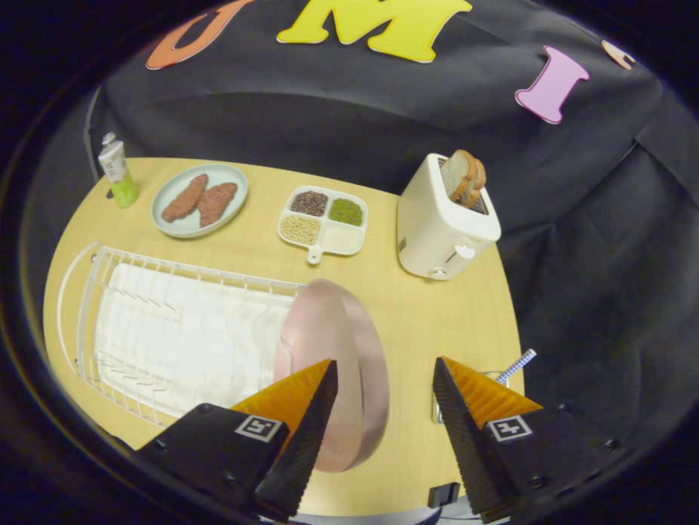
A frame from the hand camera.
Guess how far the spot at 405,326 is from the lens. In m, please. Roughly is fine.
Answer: 0.39 m.
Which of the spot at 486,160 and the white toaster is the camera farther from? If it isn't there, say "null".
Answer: The spot at 486,160.
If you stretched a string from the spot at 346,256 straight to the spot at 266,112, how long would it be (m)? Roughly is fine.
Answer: 0.45 m.
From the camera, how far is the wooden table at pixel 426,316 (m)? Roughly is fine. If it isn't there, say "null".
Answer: 0.40 m.
